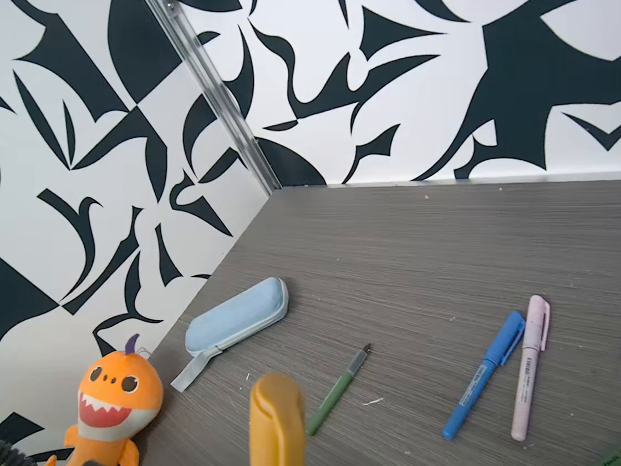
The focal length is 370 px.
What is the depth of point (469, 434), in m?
0.337
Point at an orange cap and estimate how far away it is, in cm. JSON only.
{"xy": [278, 429], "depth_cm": 8.0}
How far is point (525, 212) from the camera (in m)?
0.454
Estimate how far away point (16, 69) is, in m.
0.542
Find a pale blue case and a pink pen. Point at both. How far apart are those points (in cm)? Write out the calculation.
Pale blue case: pixel (239, 319), depth ≈ 55.5 cm
Pink pen: pixel (531, 366), depth ≈ 33.7 cm
Difference across the image ≈ 29.1 cm
Depth difference = 55.5 - 33.7 = 21.8 cm
Distance = √(difference across the image² + depth difference²) = √(29.1² + 21.8²) = 36.4 cm
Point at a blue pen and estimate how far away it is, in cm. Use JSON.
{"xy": [486, 375], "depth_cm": 35.3}
